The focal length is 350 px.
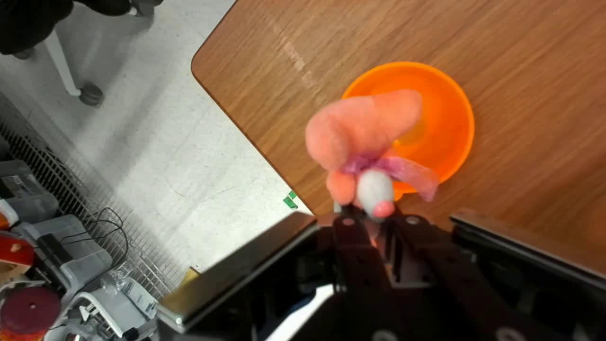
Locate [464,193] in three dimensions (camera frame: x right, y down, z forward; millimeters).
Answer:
(117, 16, 254)

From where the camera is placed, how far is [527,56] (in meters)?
0.23

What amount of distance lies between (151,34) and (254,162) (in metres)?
0.49

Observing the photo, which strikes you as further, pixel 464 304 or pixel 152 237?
pixel 152 237

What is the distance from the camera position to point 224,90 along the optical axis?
0.30 metres

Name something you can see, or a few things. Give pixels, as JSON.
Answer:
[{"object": "plush toy", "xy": [364, 125]}]

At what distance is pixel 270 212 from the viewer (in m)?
1.05

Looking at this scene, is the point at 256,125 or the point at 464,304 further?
the point at 256,125

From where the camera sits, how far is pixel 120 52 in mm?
1074

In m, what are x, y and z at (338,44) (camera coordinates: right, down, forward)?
(0.026, -0.097, 0.263)

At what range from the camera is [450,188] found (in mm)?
256

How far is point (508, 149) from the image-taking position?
0.24m

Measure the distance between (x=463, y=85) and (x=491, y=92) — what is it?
0.061ft

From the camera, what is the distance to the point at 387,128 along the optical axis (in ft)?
0.48

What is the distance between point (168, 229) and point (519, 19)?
112.7 centimetres

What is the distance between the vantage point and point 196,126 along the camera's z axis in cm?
105.2

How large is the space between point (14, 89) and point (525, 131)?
153.1cm

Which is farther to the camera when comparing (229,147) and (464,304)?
(229,147)
